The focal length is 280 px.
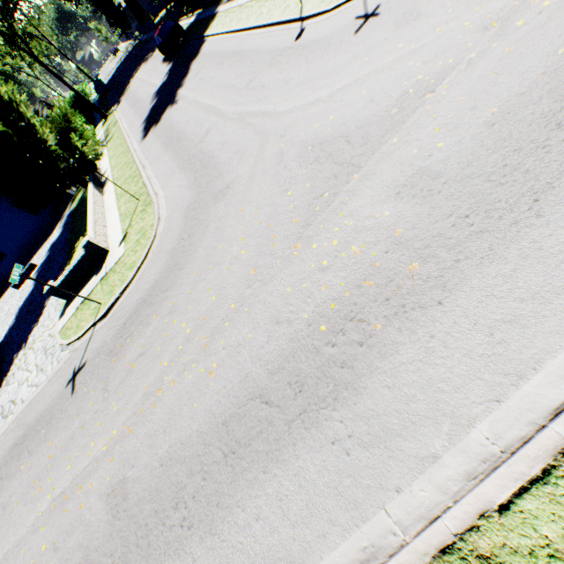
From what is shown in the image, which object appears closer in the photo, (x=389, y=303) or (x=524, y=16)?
(x=389, y=303)

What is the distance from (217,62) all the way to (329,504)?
19.1 meters

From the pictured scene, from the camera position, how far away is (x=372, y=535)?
3.08m

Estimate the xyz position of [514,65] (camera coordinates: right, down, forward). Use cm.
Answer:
(375, -350, 456)

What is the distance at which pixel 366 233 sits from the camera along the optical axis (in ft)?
15.8

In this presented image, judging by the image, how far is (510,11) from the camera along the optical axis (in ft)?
16.6

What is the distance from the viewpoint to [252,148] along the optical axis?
335 inches

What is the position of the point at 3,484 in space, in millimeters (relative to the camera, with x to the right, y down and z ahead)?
(-8337, 6046, 8430)

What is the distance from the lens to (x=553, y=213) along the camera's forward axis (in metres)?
3.39

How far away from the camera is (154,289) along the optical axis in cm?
822

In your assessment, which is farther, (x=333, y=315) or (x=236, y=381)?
(x=236, y=381)

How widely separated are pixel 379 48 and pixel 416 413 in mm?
8189

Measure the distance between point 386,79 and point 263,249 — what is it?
4664 mm

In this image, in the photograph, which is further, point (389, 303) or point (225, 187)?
point (225, 187)

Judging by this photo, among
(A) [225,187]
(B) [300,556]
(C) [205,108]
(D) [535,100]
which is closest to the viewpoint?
(B) [300,556]

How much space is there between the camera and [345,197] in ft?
17.9

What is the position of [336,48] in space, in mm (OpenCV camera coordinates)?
(1569, -6748, 8164)

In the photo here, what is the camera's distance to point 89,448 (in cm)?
672

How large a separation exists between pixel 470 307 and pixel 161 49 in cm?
3303

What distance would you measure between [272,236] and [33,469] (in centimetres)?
921

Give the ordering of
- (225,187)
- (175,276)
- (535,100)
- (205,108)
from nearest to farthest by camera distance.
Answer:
(535,100), (175,276), (225,187), (205,108)

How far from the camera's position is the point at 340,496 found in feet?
11.2

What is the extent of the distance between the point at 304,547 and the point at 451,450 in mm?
2113
